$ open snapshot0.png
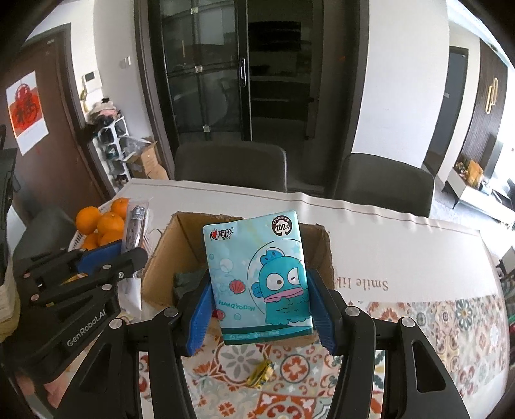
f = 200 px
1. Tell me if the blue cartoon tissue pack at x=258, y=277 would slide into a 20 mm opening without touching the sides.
no
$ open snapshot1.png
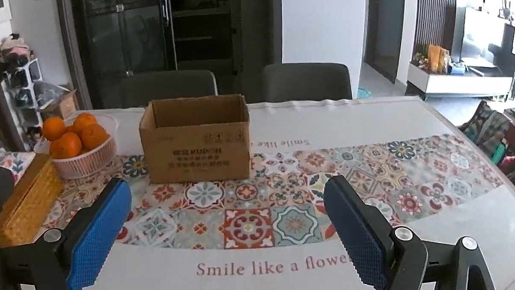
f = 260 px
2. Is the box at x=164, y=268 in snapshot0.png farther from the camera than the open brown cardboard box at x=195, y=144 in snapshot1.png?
no
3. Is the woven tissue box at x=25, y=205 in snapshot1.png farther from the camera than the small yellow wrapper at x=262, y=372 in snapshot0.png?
yes
